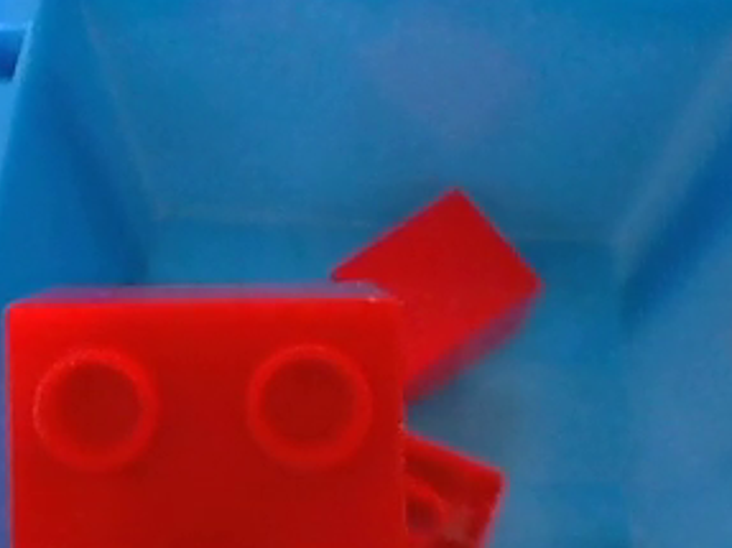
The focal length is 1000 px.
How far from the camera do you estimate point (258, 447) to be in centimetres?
6.7

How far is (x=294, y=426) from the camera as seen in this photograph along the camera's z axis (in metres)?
0.068

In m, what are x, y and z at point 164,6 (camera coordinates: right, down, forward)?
(-0.040, -0.054, 0.195)

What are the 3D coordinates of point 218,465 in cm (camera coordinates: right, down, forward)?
(-1.0, 1.3, 6.7)

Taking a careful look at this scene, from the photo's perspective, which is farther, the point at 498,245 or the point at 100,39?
the point at 498,245

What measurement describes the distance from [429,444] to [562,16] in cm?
9.7

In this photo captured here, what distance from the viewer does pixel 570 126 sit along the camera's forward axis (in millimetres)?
228

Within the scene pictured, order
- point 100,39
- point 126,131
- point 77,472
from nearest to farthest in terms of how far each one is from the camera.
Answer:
point 77,472
point 100,39
point 126,131

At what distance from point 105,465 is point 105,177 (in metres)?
0.169

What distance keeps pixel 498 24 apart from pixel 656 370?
0.090 m

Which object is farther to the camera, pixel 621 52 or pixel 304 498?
pixel 621 52

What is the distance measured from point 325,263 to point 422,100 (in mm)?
65

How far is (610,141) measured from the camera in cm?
23.3

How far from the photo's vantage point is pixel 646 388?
0.247 m

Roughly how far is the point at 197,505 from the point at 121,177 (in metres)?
0.180

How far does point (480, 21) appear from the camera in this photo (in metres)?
0.198

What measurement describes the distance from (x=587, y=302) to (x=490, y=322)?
4.3cm

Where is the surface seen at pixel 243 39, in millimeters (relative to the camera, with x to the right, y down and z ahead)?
(-25, -49, 204)

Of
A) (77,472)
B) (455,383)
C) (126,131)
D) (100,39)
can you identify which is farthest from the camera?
(455,383)

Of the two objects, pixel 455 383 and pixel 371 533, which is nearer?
pixel 371 533

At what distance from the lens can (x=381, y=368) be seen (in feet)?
0.225

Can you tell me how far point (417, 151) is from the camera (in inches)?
9.49

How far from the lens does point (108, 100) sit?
8.57 inches
